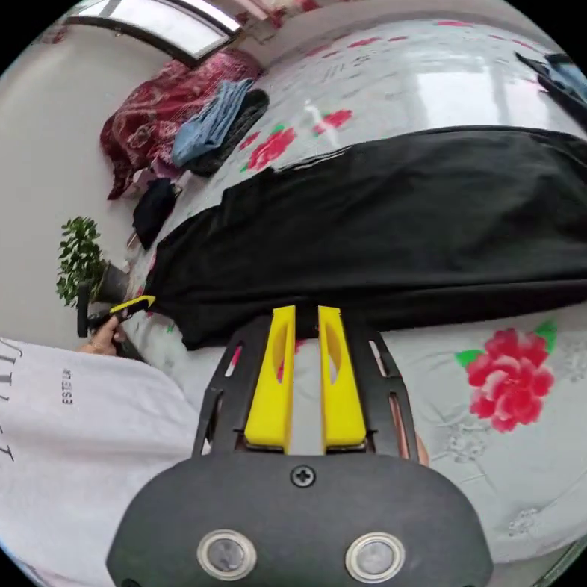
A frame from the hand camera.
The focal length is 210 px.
delta depth the spot at <247, 281> vs the spot at <367, 435>?
(A) 0.437 m
(B) 0.255 m
=> B
quick check: the spot at <328, 490> or the spot at <248, 166> closer to cam?
(A) the spot at <248, 166>
(B) the spot at <328, 490>
=> B
Distance of the spot at <247, 281> relative to the spot at <287, 294>?
(A) 0.184 m
(B) 0.039 m
(C) 0.085 m
=> C
How far into the scene is the spot at <195, 222>, counting from the camera?
(A) 0.773 m
(B) 0.480 m
=> B
Which one is less deep in the scene, the spot at <287, 294> or the spot at <269, 149>?
(A) the spot at <269, 149>
(B) the spot at <287, 294>
=> B
How much distance lies between the spot at <195, 222> and the spot at <248, 166>, point to point?
(A) 0.437 m
(B) 0.957 m
(C) 0.200 m
(D) 0.092 m
=> C
Could you work out the distance between the spot at <328, 490> and the spot at <367, 435>?
(A) 0.107 m
(B) 0.012 m
(C) 0.025 m
(D) 0.052 m
=> C
